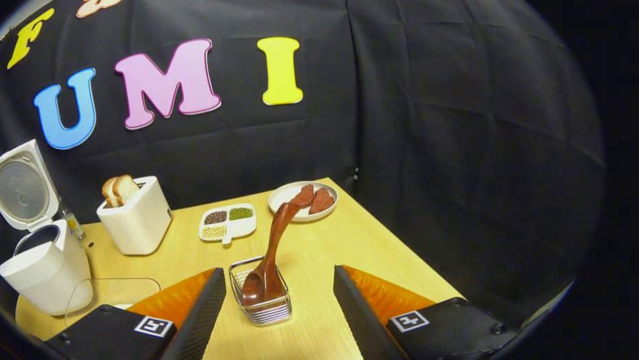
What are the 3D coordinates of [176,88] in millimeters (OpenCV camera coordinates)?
(-441, -335, 543)

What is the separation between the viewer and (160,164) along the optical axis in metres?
0.610

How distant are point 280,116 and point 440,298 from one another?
752 millimetres

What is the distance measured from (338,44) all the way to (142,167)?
0.914m

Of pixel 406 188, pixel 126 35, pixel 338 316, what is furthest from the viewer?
pixel 406 188

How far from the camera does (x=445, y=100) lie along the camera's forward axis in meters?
0.611

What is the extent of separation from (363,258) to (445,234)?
0.514 metres

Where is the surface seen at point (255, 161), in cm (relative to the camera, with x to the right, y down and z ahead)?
(-22.6, -7.3, 76.7)

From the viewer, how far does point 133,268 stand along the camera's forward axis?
1.153ft

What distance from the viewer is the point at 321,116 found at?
2.686ft

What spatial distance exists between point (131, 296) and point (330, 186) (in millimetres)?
599

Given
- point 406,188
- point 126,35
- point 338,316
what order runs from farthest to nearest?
1. point 406,188
2. point 126,35
3. point 338,316

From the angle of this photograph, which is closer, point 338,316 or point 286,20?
point 338,316

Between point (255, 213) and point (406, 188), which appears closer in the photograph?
point (255, 213)

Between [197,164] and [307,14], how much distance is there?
0.775 meters

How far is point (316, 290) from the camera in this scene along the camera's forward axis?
0.346 metres

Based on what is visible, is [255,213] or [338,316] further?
[255,213]

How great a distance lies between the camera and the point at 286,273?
38.6 centimetres

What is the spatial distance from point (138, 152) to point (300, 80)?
25.42 inches

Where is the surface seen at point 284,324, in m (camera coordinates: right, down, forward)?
(-0.040, 0.258, 0.278)

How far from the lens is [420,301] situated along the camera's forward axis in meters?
0.092

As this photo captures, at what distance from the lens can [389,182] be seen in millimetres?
897

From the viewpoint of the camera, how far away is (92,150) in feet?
1.497
